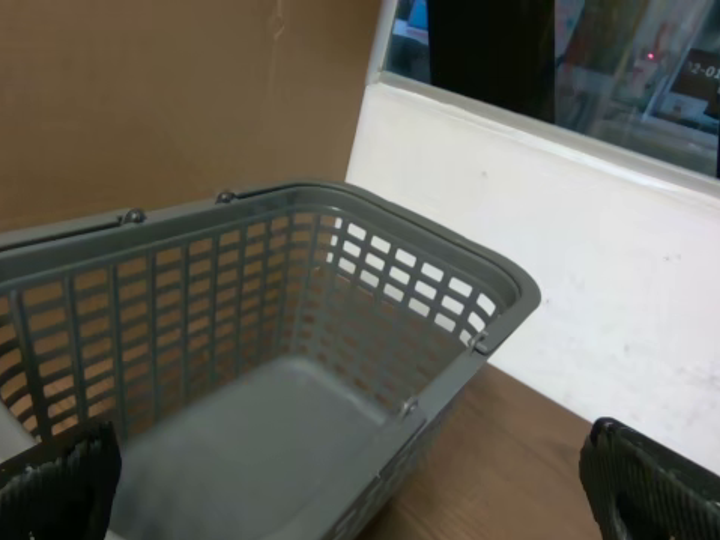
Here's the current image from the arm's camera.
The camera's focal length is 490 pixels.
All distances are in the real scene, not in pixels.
Checking: how far is point (3, 282) from point (683, 230)? A rough figure will do.
Around 28 inches.

What's the length of the vector from point (59, 244) to point (90, 63)? A rough figure will do.
Around 8 inches.

Let me know whether point (705, 363) is farther from the camera than 50 inches.
No.

How much distance separates the camera from point (59, 244)? A rough figure will do.
Around 14 inches.

which is nearer, point (3, 282) or point (618, 238)
Point (3, 282).

depth of point (683, 230)
A rough figure will do.
Around 24 inches.

